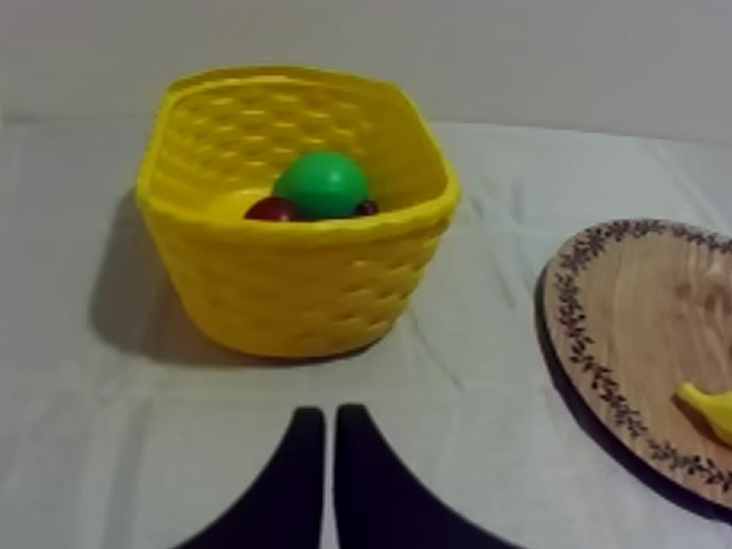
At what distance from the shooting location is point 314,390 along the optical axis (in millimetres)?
358

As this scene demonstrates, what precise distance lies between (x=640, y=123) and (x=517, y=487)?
54.9 centimetres

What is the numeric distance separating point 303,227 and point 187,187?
186 mm

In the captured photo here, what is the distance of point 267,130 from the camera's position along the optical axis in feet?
1.600

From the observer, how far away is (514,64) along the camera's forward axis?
646 mm

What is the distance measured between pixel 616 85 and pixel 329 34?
1.122 feet

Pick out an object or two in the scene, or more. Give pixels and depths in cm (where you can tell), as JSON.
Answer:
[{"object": "green fruit", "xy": [321, 182], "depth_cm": 43.7}, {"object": "basket", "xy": [291, 268], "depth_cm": 31.0}, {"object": "small red fruit", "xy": [273, 209]}]

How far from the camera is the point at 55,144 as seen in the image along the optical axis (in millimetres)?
572

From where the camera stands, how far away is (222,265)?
30.9 centimetres

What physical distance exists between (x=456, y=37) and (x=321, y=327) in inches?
16.35

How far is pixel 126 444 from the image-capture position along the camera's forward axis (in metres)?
0.310

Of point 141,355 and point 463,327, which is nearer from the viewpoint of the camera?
point 141,355

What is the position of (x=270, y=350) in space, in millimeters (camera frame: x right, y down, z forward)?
(-56, 44, 357)

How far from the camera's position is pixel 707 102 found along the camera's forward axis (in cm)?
68.6

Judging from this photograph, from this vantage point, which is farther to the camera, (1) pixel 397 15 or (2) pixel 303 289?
(1) pixel 397 15

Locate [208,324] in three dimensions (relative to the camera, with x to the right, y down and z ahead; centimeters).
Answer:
(-9.2, 3.0, 35.3)

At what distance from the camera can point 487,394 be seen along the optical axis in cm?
36.8

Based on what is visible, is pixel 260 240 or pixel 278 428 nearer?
pixel 260 240
